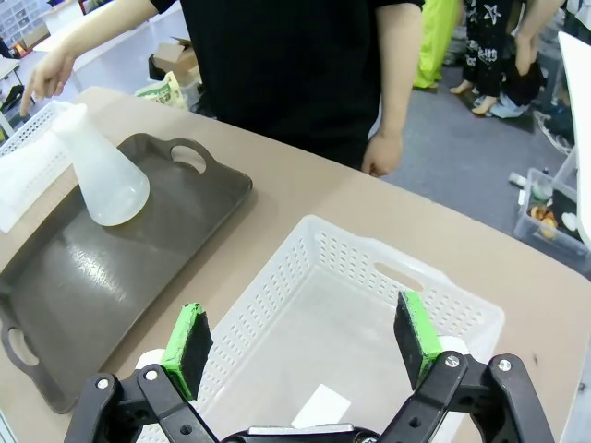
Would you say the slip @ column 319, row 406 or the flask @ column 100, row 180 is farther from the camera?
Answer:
the flask
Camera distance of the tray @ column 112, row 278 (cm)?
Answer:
39.2 cm
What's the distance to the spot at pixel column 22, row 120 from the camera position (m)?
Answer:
1.956 m
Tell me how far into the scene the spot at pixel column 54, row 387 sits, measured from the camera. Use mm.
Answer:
302 mm
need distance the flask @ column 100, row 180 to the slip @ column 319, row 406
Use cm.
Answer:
37.5 cm
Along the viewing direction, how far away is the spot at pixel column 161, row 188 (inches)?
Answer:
18.7 in
